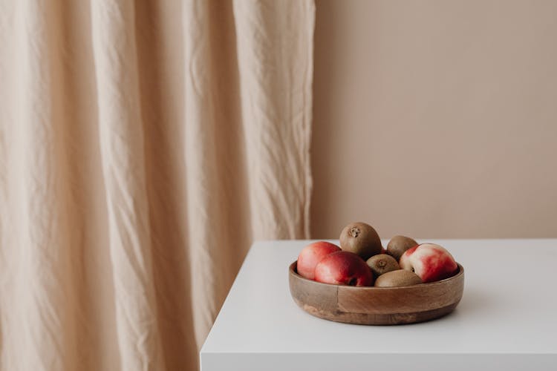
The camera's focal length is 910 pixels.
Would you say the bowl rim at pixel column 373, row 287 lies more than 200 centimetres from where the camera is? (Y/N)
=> N
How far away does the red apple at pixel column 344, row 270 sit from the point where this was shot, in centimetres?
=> 119.4 centimetres
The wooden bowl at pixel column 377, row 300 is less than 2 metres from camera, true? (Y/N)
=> Y
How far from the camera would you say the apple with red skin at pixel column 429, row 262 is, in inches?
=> 48.2 inches
